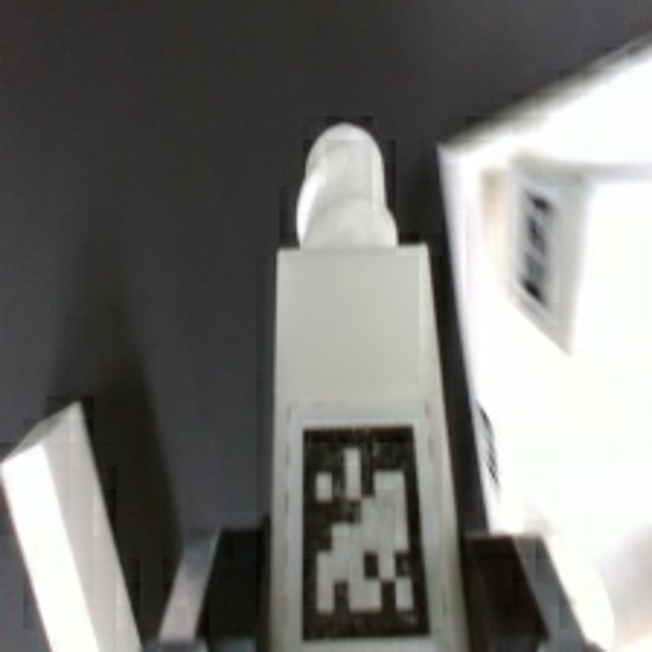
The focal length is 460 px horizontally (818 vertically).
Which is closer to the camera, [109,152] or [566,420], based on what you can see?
[109,152]

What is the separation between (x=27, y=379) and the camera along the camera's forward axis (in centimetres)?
22.5

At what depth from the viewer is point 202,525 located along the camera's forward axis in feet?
0.787

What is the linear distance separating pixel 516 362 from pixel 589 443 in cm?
4.8

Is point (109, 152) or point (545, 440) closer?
point (109, 152)

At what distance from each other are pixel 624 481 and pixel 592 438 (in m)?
0.024

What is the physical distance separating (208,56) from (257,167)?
0.035 meters

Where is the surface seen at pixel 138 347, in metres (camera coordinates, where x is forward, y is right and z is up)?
(0.226, -0.094, -0.007)

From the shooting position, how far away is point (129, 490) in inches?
9.26

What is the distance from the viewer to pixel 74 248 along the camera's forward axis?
0.717 ft

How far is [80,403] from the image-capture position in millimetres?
228

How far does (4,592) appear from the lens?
237mm

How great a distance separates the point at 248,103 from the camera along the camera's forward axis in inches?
8.38

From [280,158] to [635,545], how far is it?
219 millimetres

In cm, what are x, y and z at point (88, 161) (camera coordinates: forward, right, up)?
(21.4, -11.2, 4.2)

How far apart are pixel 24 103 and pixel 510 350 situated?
23.8 centimetres

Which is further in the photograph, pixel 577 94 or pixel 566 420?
pixel 566 420

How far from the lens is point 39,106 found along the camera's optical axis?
8.26 inches

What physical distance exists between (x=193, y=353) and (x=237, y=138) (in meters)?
0.063

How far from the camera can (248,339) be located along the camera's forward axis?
22.8cm

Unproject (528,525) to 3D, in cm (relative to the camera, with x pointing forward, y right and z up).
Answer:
(24.1, 10.3, -6.0)
